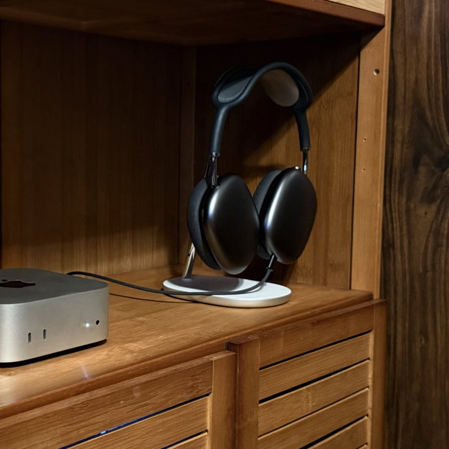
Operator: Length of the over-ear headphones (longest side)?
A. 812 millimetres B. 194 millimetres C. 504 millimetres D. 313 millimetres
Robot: B.
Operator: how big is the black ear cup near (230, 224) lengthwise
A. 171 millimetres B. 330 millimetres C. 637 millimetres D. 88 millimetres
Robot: D.
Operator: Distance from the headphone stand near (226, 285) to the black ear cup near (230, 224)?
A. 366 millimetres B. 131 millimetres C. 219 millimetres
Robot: B.
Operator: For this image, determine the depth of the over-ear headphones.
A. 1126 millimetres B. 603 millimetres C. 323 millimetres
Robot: A.
